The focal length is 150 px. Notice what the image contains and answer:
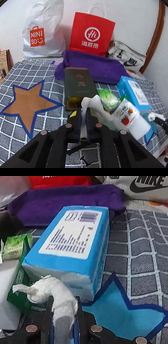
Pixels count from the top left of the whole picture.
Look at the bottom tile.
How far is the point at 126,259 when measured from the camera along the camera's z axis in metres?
0.234

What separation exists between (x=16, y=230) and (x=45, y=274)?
0.729 ft

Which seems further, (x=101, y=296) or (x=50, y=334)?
(x=101, y=296)

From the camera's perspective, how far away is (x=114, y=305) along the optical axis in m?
0.177

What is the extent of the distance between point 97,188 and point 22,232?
0.269m

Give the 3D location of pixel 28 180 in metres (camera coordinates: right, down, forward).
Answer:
(-0.217, -0.335, 0.507)

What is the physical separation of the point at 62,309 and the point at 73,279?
6.7 centimetres

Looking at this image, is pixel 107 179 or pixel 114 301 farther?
pixel 107 179

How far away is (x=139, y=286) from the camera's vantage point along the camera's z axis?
0.622 feet

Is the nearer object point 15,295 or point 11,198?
point 15,295

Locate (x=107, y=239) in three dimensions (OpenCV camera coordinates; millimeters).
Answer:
(42, -37, 257)

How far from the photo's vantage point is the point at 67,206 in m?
0.265

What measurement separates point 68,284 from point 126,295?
0.079 m

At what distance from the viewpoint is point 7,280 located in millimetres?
147

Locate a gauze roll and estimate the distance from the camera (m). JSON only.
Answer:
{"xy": [58, 293], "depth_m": 0.108}

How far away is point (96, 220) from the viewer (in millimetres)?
218

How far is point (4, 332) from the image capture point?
0.154 m

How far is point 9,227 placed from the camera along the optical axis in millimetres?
302
